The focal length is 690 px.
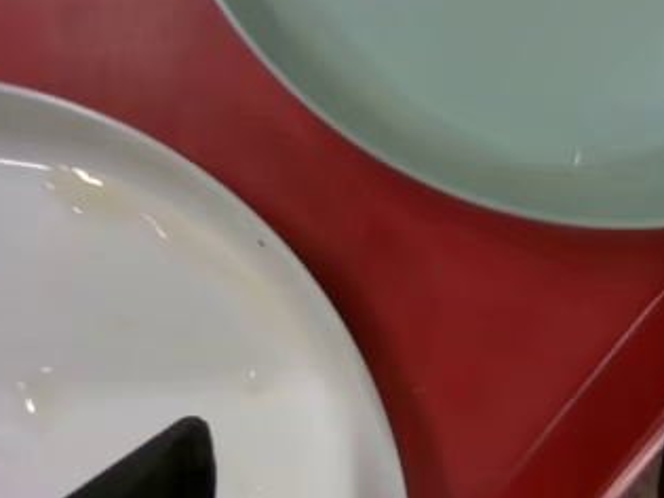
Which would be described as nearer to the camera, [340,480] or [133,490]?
[133,490]

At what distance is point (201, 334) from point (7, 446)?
4.7cm

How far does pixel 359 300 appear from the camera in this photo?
15.1cm

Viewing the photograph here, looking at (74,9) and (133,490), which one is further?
(74,9)

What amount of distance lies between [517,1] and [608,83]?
27mm

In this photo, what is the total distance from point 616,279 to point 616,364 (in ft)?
0.06

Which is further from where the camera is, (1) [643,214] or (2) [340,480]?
(2) [340,480]

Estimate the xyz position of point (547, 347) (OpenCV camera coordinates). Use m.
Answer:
(0.048, 0.022, 0.147)

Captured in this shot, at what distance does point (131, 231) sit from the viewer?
151mm

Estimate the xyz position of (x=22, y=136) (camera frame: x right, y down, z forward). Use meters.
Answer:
(-0.064, -0.024, 0.152)

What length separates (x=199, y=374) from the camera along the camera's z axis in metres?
0.15

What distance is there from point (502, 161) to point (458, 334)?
39 mm

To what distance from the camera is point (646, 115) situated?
140mm

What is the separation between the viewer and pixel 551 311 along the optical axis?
14.7 cm

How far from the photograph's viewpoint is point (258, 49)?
132 millimetres

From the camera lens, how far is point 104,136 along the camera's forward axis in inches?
5.86

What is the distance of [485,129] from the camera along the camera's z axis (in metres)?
0.14

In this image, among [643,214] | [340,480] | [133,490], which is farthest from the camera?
[340,480]

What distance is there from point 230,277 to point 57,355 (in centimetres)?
4.0

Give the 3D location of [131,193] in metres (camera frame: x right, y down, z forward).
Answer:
(-0.041, -0.012, 0.151)

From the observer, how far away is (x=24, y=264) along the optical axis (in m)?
0.15

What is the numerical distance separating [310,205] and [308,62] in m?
0.03

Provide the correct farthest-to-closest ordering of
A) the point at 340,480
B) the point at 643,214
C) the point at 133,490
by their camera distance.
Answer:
the point at 340,480, the point at 643,214, the point at 133,490
